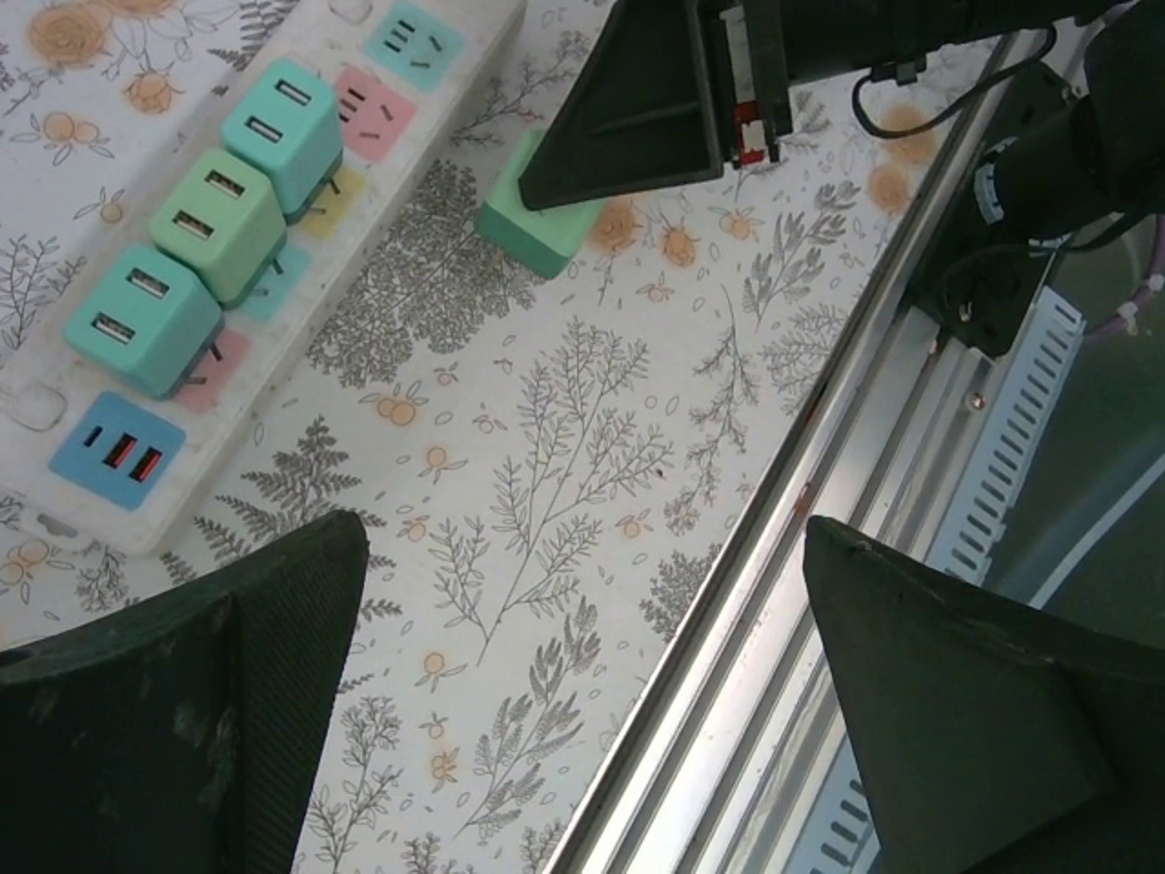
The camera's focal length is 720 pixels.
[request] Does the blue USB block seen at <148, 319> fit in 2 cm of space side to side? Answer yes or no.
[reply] No
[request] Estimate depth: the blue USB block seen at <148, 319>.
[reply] 22.5 cm
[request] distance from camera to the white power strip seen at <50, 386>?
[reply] 25.5 cm
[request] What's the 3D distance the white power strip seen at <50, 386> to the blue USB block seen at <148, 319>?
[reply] 6.5 cm
